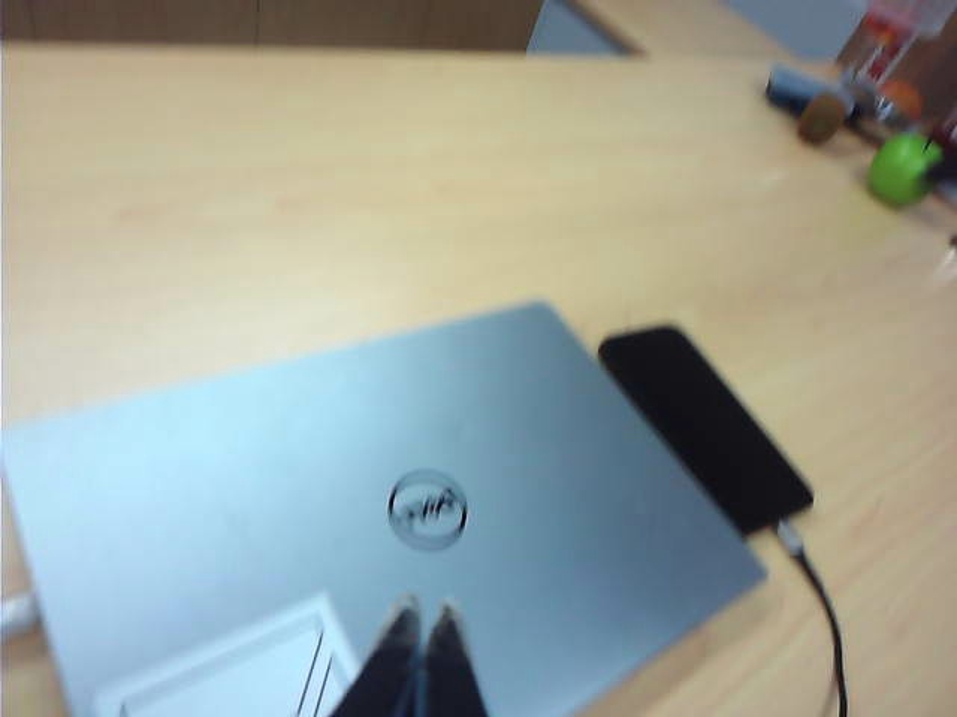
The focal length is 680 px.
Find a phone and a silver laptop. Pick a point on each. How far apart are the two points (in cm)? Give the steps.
Phone: at (655, 365), depth ~ 47.8 cm
Silver laptop: at (464, 462), depth ~ 36.3 cm
Gap across the image ~ 14.0 cm
Depth gap = 47.8 - 36.3 = 11.5 cm
Straight-line distance = sqrt(gap across the image**2 + depth gap**2) = sqrt(14.0**2 + 11.5**2) = 18.1 cm
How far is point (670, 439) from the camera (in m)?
0.434
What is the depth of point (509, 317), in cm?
45.0
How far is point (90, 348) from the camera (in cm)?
36.6
